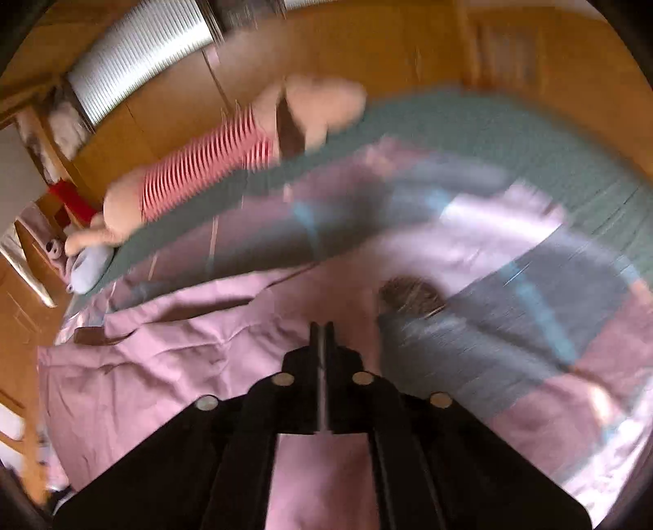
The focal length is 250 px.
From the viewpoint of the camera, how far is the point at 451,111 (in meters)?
0.643

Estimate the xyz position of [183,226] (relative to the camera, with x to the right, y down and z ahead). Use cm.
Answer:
(-40.7, -11.5, 64.6)

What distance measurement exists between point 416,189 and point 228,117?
0.828 metres

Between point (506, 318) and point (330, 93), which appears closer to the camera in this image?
point (506, 318)

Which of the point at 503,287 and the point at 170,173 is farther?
the point at 170,173

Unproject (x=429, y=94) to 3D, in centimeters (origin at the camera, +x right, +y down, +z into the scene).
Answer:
(44.5, -71.8, 80.2)

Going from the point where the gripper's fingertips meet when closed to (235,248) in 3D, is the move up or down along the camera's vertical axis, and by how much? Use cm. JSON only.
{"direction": "up", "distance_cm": 6.7}

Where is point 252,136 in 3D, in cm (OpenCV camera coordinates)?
(-22.4, -41.0, 69.9)

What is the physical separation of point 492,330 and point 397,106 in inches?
33.35

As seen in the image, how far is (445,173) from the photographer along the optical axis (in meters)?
0.429

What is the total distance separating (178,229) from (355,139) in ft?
1.879

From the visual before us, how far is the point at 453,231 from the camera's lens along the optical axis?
0.340m

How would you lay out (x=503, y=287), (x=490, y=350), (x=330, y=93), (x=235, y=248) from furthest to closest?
(x=330, y=93), (x=235, y=248), (x=503, y=287), (x=490, y=350)

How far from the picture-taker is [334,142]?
0.674 meters

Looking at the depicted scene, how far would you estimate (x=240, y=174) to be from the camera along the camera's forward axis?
73.9 centimetres

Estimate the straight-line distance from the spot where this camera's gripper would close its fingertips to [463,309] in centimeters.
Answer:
21.5

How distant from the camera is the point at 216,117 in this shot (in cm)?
82.1

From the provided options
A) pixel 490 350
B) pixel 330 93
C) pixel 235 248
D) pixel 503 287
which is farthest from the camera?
pixel 330 93

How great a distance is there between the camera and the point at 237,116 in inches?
33.18

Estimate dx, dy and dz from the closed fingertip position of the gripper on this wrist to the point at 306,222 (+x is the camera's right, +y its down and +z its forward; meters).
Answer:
(-0.031, -0.116, 0.328)

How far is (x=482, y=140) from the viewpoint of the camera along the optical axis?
1.588 ft

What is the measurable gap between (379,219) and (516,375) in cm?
31.3

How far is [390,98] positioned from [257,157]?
0.627 meters

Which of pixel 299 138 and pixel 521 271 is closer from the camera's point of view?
pixel 521 271

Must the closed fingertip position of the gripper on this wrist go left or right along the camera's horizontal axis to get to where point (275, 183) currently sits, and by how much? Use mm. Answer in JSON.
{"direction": "left", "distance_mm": 122}

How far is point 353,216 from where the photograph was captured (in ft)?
1.420

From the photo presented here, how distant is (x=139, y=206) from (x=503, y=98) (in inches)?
59.66
